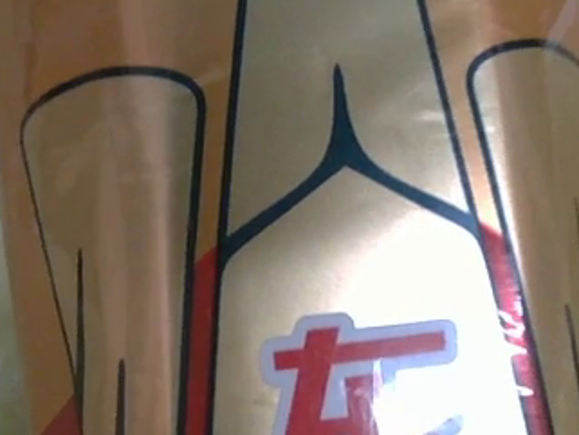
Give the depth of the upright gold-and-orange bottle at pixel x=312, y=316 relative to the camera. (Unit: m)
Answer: About 0.066 metres
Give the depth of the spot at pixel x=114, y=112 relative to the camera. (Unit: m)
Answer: About 0.069 metres
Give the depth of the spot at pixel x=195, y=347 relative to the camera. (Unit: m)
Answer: About 0.066 metres
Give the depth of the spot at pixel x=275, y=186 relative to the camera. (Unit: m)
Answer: About 0.068 metres
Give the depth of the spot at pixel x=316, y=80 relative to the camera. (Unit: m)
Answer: About 0.070 metres
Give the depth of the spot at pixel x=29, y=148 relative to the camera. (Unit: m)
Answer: About 0.071 metres
